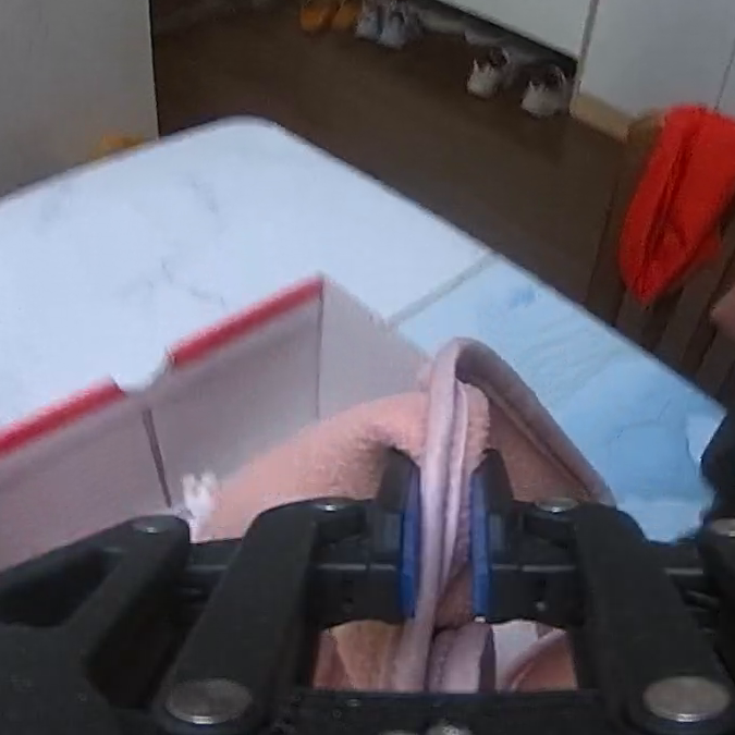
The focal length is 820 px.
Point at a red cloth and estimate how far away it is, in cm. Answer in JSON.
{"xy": [700, 161], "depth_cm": 70.7}
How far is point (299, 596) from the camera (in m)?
0.079
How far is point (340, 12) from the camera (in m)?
2.509
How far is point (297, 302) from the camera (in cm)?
35.8
